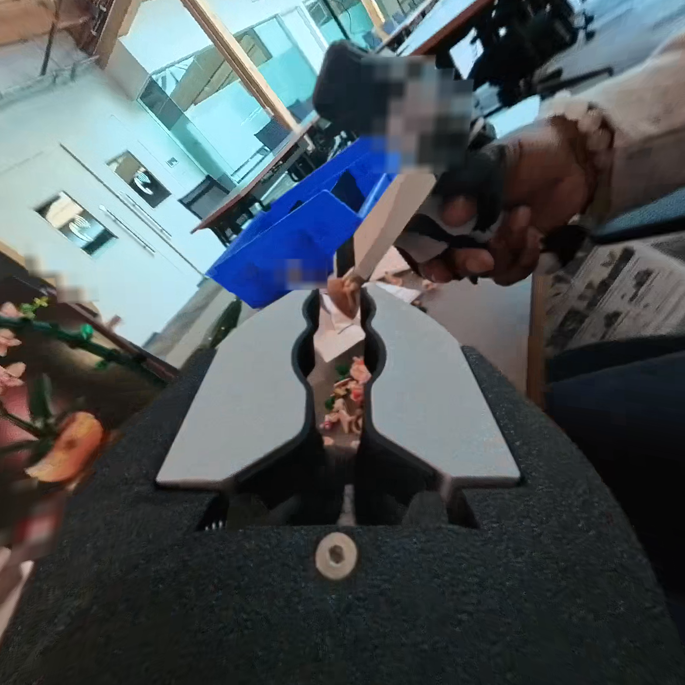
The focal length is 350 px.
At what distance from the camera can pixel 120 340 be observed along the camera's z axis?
0.248 meters

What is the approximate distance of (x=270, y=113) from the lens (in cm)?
424.0

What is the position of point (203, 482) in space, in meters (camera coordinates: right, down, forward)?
(-0.025, 0.024, 0.066)

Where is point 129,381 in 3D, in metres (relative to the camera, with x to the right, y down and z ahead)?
(-0.227, 0.037, 0.374)

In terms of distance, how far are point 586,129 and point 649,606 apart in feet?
0.718

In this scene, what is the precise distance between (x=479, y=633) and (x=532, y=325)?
224 mm

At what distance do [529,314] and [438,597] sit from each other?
230mm

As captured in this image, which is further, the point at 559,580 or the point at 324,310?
the point at 324,310

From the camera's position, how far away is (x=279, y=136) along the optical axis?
3703 mm

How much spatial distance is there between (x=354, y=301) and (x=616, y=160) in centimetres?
16.4

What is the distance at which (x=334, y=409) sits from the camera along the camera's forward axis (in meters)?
0.292

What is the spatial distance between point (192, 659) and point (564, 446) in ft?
0.224

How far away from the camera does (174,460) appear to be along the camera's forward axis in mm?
69

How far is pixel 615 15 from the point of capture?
2.187 m

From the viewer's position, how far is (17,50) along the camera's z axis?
11.910 ft

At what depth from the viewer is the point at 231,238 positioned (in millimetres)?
3077

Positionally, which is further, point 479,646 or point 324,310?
point 324,310

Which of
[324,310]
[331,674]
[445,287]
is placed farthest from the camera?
[324,310]

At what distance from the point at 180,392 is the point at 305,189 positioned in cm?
61.2

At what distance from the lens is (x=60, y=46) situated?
4020 mm

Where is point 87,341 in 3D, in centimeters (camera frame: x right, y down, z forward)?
(-16.5, -0.3, 22.5)

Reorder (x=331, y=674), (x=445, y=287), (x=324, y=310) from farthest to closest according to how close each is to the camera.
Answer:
(x=324, y=310) → (x=445, y=287) → (x=331, y=674)

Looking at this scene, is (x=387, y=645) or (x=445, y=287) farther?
(x=445, y=287)
